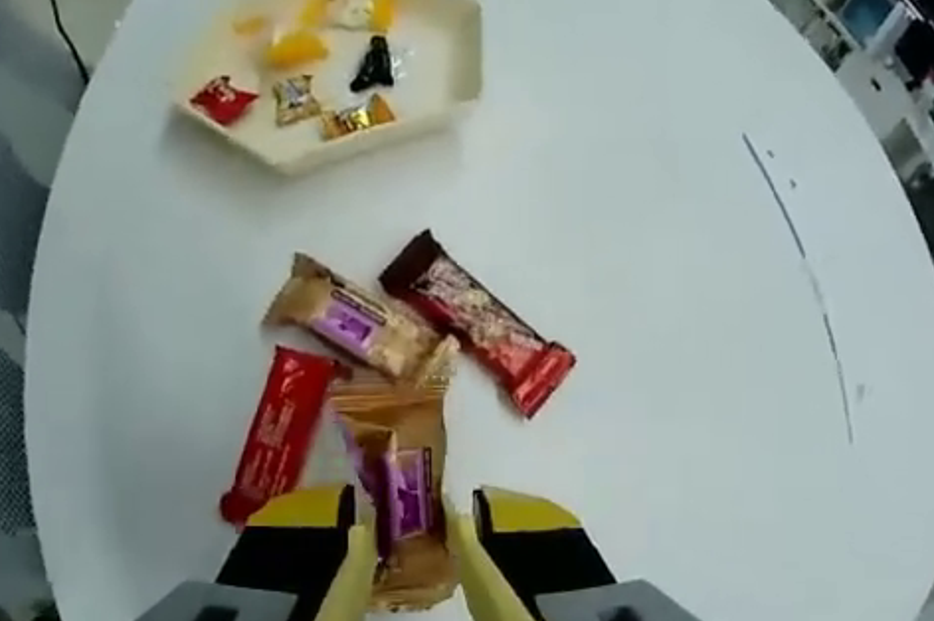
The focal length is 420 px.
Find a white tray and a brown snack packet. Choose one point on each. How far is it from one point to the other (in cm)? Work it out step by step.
White tray: pixel (436, 34), depth ≈ 26.1 cm
Brown snack packet: pixel (382, 335), depth ≈ 17.6 cm
Gap across the image ≈ 21.3 cm
Depth gap = 26.1 − 17.6 = 8.5 cm
Total distance = √(gap across the image² + depth gap²) = √(21.3² + 8.5²) = 22.9 cm
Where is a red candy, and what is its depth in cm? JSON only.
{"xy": [220, 99], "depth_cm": 21.7}
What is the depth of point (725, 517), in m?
0.169
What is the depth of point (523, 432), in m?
0.183
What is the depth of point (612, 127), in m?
0.253
